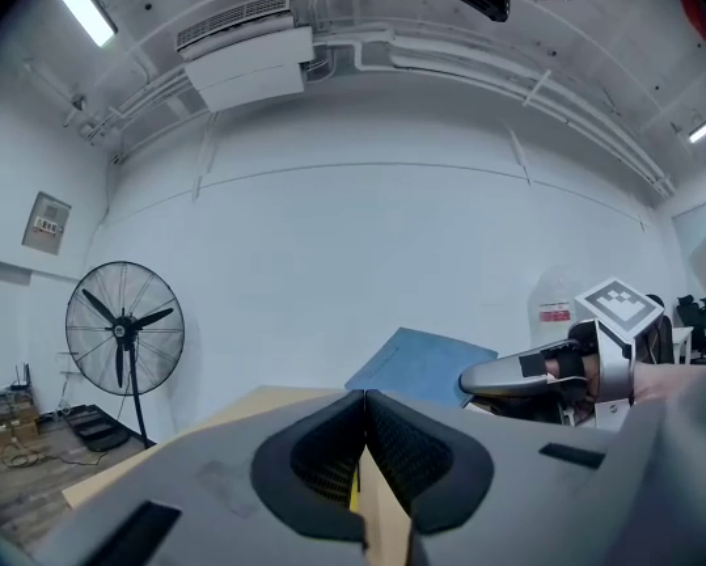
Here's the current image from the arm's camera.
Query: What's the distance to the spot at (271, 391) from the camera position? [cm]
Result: Estimated at 88.2 centimeters.
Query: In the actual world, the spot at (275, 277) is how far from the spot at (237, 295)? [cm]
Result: I'd say 26.2 centimeters.
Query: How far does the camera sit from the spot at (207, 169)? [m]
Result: Roughly 1.293 meters.
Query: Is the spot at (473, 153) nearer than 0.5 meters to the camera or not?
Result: No.
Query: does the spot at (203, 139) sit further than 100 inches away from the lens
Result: No.
